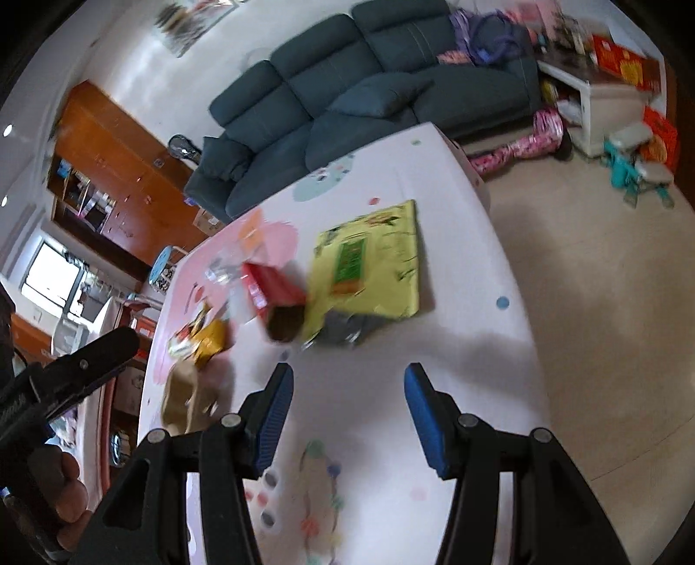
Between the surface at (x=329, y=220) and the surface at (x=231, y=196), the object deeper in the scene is the surface at (x=231, y=196).
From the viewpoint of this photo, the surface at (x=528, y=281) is 74.6 cm away.
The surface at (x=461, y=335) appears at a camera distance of 17.9 cm.
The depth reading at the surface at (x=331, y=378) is 21.9 cm.
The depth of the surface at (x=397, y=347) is 20.1 cm.
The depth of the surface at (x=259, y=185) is 126.8 cm.
